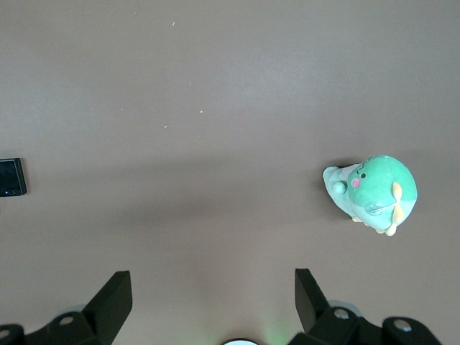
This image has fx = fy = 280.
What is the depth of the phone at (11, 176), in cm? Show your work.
Physical size ≈ 8.6 cm
Opposite edges: (11, 158), (13, 196)
Size in pixels = √((13 − 11)² + (196 − 158)²) = 38 px
Distance = focal length × physical size ÷ size in pixels = 280 × 8.6 ÷ 38 = 63.4 cm
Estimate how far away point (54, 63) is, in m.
0.569
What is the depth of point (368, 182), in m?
0.445
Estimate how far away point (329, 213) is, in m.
0.621
